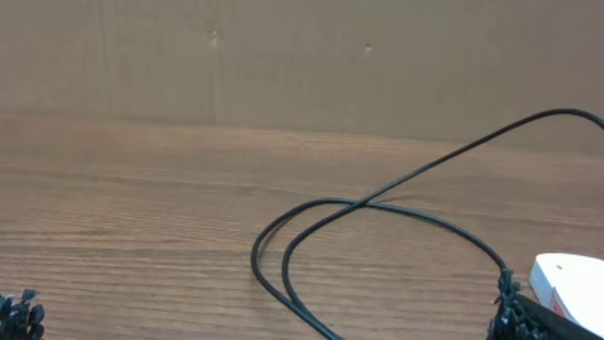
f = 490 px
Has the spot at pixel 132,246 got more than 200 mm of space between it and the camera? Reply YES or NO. YES
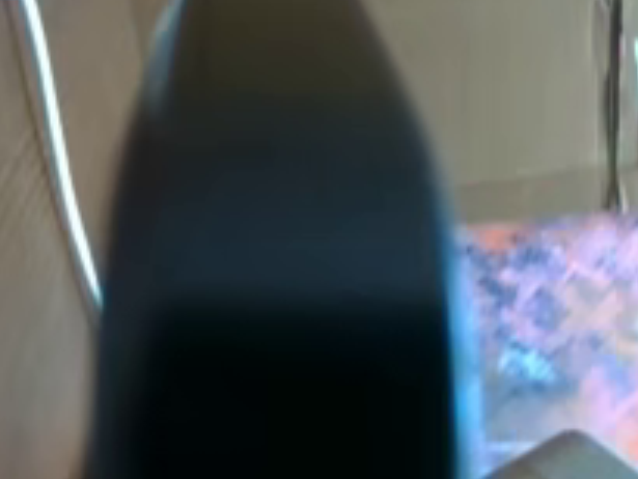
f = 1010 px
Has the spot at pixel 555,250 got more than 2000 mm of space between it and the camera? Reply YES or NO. NO
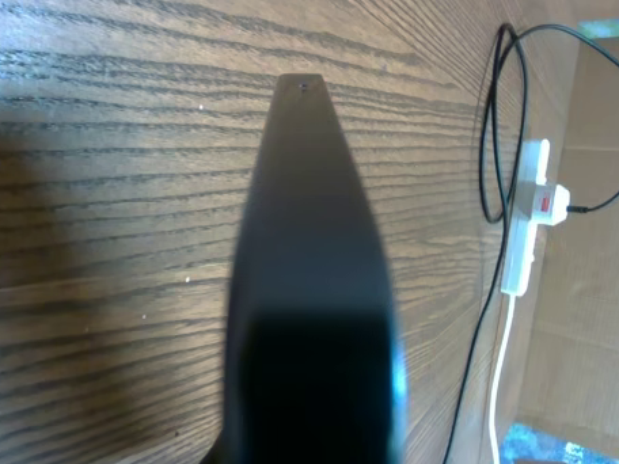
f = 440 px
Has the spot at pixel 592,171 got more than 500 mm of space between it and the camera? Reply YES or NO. YES
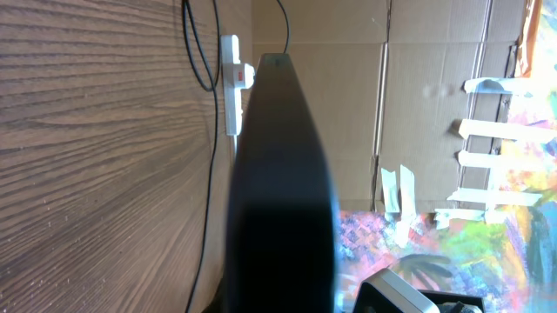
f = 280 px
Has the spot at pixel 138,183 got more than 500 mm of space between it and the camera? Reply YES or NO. NO
